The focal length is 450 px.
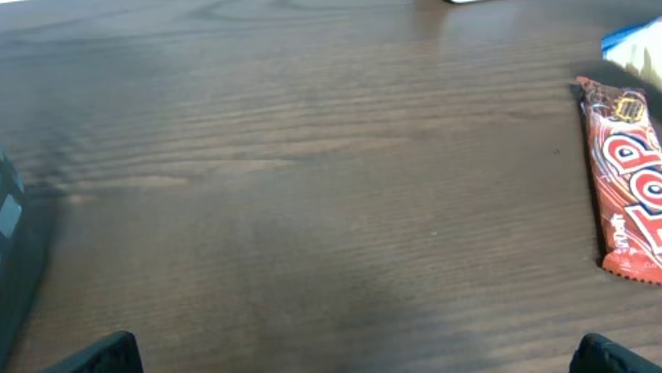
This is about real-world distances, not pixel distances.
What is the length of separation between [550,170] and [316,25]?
10.44 inches

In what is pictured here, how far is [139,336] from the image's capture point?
0.769ft

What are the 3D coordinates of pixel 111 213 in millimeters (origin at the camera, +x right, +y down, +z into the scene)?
(-142, 18, 295)

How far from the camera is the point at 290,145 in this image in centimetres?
32.8

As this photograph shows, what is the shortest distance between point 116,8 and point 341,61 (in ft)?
0.892

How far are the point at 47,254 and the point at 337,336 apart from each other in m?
0.184

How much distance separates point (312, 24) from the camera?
0.448 m

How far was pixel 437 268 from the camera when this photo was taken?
24.9 centimetres

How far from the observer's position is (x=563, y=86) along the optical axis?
357 mm

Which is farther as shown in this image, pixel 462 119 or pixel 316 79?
pixel 316 79

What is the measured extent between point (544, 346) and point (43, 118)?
394 mm

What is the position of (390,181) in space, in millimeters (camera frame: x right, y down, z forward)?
(40, -3, 298)

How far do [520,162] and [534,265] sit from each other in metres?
0.084

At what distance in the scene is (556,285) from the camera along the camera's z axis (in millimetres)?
237

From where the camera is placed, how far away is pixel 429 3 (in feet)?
1.520

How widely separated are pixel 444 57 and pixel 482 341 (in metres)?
0.261

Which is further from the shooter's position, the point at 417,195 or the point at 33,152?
the point at 33,152

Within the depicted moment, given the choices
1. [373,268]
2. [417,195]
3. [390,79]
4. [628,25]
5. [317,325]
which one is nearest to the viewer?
[317,325]

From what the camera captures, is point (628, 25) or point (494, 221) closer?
point (494, 221)

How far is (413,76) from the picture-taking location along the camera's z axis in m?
0.377

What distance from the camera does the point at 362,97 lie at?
0.362 meters

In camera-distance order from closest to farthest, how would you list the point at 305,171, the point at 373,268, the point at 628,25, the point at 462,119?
the point at 373,268, the point at 305,171, the point at 462,119, the point at 628,25

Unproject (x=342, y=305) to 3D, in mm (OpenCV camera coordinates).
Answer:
(7, 64, 238)
